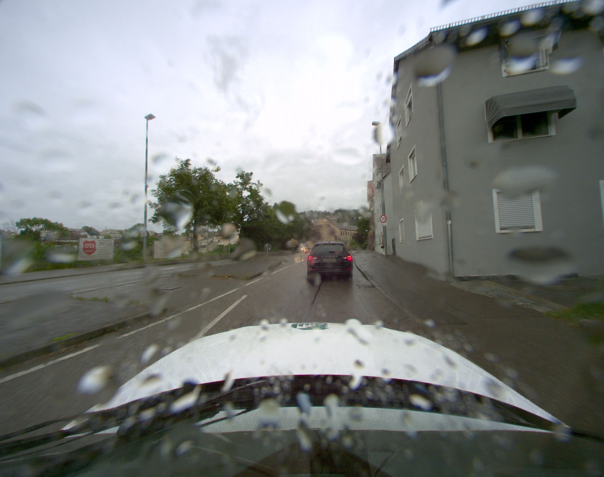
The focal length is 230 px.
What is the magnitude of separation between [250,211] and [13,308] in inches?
957

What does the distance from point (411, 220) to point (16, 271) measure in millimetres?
20051

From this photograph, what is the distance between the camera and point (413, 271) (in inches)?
349

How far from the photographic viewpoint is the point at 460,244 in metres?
7.00

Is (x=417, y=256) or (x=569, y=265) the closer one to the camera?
(x=569, y=265)

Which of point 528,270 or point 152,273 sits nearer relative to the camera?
point 528,270

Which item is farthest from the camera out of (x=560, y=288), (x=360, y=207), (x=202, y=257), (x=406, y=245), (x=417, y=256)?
(x=202, y=257)

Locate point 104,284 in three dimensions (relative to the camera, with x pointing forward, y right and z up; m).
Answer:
(7.98, -7.13, -1.63)

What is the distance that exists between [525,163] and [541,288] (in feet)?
12.2

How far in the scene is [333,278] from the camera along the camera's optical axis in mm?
7925

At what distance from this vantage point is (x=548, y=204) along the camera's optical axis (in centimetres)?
655

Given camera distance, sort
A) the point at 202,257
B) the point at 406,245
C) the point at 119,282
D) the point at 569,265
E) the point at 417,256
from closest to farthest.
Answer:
the point at 569,265
the point at 119,282
the point at 417,256
the point at 406,245
the point at 202,257

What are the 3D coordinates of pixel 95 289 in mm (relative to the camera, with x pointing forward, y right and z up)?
(6828, -6374, -1565)

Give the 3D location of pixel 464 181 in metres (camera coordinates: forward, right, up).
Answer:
(7.05, 4.95, 1.71)

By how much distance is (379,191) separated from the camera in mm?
23349

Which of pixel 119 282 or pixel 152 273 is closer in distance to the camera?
pixel 119 282

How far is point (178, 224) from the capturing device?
1876 cm

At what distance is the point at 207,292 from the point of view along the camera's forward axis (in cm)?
645

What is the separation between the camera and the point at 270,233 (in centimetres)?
3133

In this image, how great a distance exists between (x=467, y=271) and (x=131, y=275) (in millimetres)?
13110

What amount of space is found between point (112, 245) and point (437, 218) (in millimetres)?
21713

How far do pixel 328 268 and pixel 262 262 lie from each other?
773 centimetres

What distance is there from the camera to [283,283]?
7.67m
